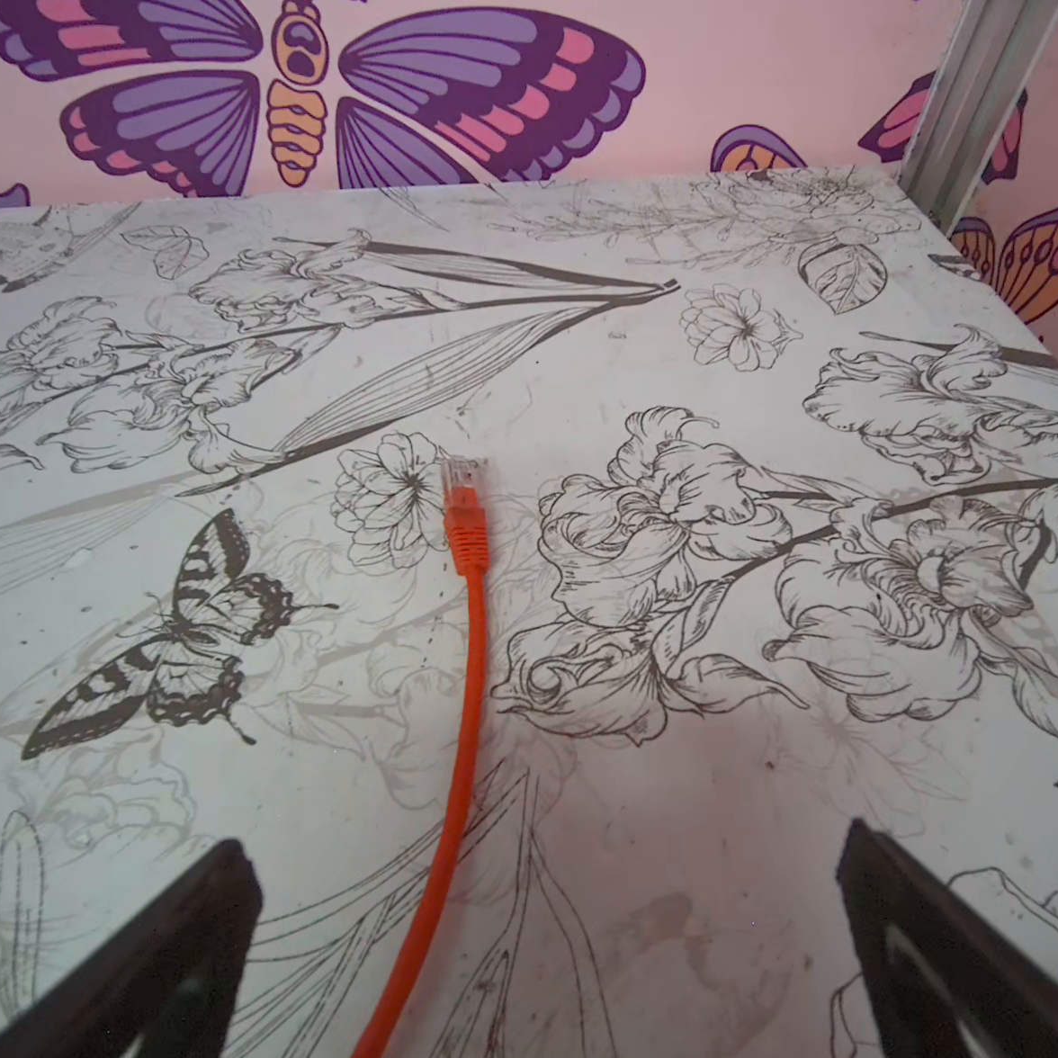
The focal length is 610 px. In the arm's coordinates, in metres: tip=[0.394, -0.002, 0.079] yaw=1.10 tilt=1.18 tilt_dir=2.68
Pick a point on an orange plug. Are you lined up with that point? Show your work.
Orange plug: at (465, 487)
Spot straight below the gripper: (547, 952)
Error right in the picture ≈ -0.028 m
Error up in the picture ≈ 0.133 m
Picture right, in the arm's axes = (cos(yaw), sin(yaw)) = (cos(1.10), sin(1.10)) = (0.454, 0.891)
Picture up, in the arm's axes = (-sin(yaw), cos(yaw)) = (-0.891, 0.454)
Move = error right × picture right + error up × picture up = -0.028 × (0.454, 0.891) + 0.133 × (-0.891, 0.454) = (-0.131, 0.035) m
New position = tip + move = (0.394, -0.002) + (-0.131, 0.035) = (0.263, 0.033) m
Length of the move = √((-0.131)² + 0.035²) = 0.136 m
Lined up (within 0.02 m)? 0.136 ≥ 0.02, so no
